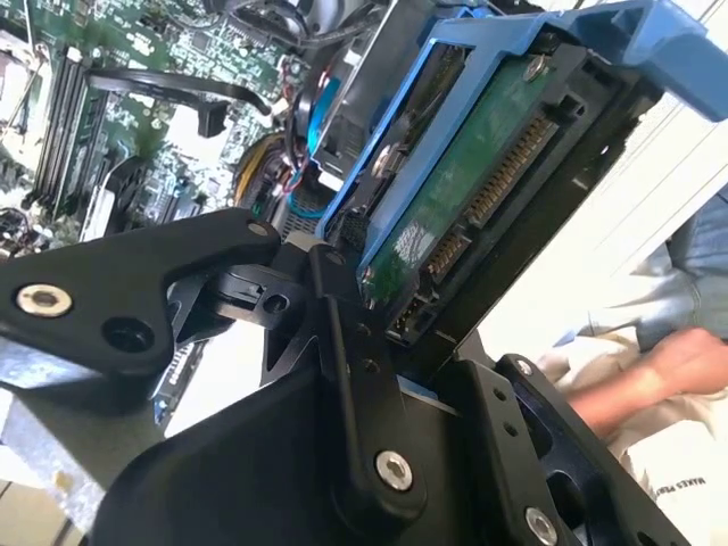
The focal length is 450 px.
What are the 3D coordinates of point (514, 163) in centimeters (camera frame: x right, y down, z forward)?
(3.2, -2.3, 9.3)

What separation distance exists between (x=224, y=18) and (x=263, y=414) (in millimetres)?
350

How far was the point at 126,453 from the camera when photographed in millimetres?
61

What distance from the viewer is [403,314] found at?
0.108m

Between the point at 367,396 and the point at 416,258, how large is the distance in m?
0.044

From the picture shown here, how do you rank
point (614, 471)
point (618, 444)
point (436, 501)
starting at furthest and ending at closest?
1. point (618, 444)
2. point (614, 471)
3. point (436, 501)

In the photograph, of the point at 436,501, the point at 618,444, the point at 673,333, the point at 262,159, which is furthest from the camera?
the point at 673,333

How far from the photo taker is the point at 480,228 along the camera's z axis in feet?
0.324

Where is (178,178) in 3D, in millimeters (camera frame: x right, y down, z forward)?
(-164, -83, 398)

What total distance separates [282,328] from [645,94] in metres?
0.089

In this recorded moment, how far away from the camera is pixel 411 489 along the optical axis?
63 millimetres

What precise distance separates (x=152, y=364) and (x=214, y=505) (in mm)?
21

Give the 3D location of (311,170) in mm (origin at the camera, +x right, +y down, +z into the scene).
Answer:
(-37, -73, 322)

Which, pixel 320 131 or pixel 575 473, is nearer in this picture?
pixel 575 473

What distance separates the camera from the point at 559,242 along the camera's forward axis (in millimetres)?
460

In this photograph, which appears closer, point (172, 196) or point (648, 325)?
point (172, 196)

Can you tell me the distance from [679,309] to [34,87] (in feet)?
2.813

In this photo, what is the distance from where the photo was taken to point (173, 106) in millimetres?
367

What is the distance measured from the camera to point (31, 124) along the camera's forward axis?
1.220 feet

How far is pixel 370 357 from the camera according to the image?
0.084 meters

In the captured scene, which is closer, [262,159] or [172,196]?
[262,159]

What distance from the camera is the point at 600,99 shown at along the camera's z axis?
0.084m

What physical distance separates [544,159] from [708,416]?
0.689 metres
